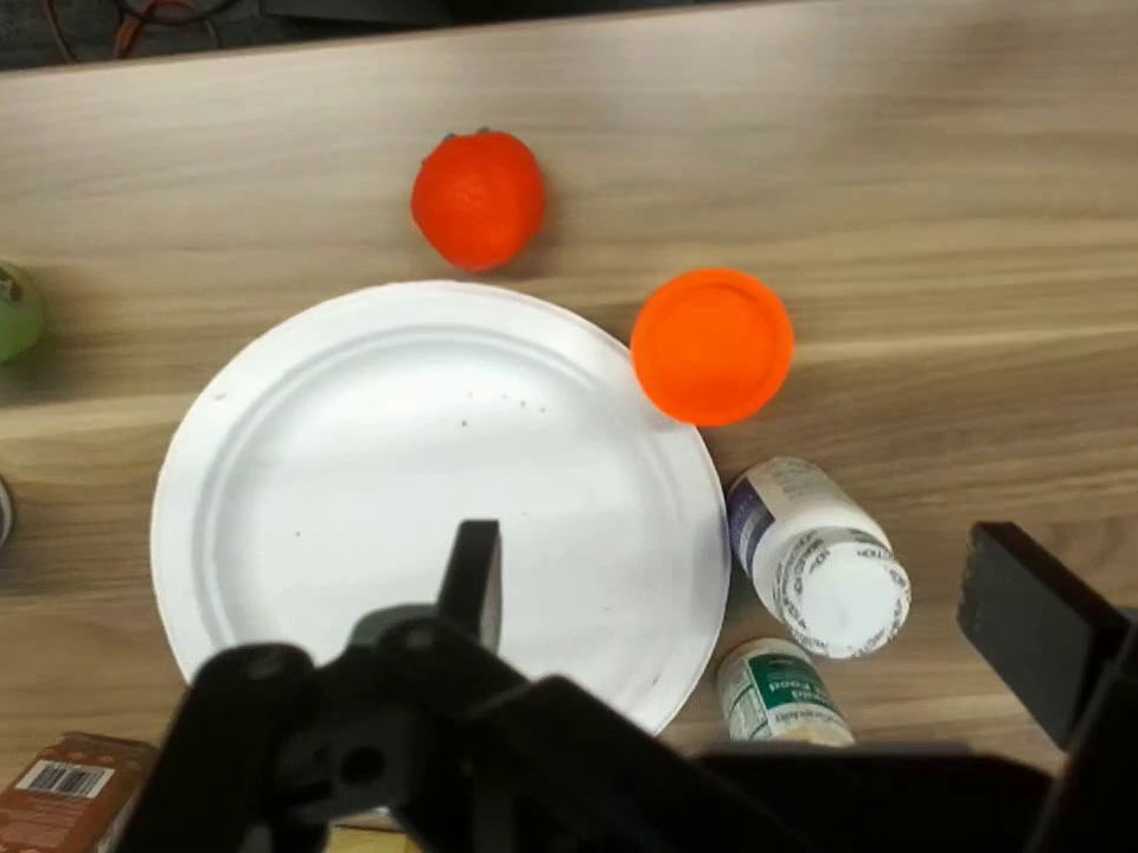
How far should the jaws open to grab the white bottle at (818, 560)? Use cm. 4.4 centimeters.
Is the white plate at (433, 406) or the white bottle at (818, 560) the nearer one? The white bottle.
How far would I have to move to get from the white bottle at (818, 560) to the white plate at (433, 406) in a straight line? Use cm. 15.2 centimeters.
